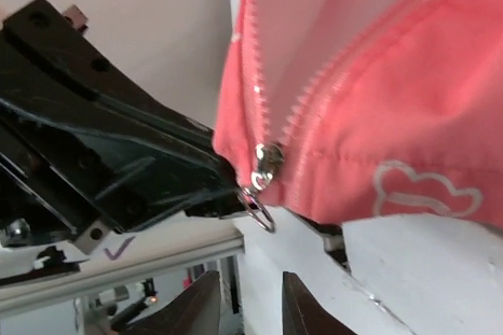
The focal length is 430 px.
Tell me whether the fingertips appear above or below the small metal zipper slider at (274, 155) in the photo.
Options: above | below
below

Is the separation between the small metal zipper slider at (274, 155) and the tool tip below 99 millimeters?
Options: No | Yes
Yes

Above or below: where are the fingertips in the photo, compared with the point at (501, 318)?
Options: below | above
above

